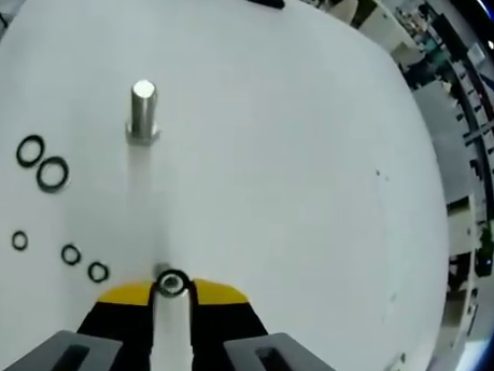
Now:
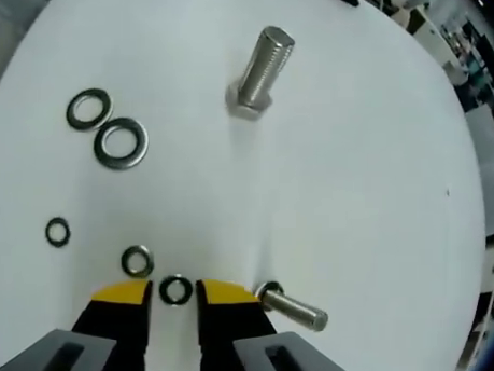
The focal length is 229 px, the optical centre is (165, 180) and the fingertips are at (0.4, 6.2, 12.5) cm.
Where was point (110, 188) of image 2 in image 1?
[50, 206]
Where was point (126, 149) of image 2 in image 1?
[57, 179]
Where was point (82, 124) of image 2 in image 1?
[28, 162]
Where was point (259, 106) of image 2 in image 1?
[148, 137]
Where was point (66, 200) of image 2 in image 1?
[22, 217]
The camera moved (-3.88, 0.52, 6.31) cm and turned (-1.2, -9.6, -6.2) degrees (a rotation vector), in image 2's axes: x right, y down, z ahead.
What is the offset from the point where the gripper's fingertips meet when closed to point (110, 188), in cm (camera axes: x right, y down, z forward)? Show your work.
Match in image 1: (50, 206)
Lens distortion: too large to triangulate
Estimated depth ≈ 13.4 cm
Right of the camera = (x - centre x) · depth / focal length = (110 - 165) · 13.4 / 229 = -3.2 cm
Down from the camera = (y - centre y) · depth / focal length = (188 - 180) · 13.4 / 229 = 0.5 cm
From the fingertips = (right, down, depth) - fingertips = (-3.2, 0.5, 13.4) - (0.4, 6.2, 12.5) = (-3.6, -5.7, 0.9) cm
Between the fingers? no
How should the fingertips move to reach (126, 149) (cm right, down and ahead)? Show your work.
Match in image 1: (57, 179)
Lens distortion: too large to triangulate
Estimated depth ≈ 14.0 cm
Right of the camera ≈ -2.5 cm
Down from the camera ≈ -2.0 cm
From the fingertips = (right, down, depth) - fingertips = (-2.5, -2.0, 14.0) - (0.4, 6.2, 12.5) = (-2.9, -8.2, 1.5) cm
Between the fingers? no
